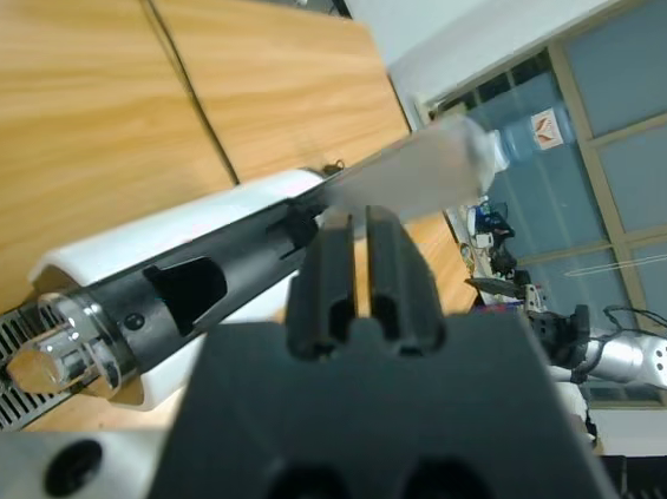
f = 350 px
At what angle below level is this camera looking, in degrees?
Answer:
about 42 deg
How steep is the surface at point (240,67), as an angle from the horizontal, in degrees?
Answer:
about 0 deg
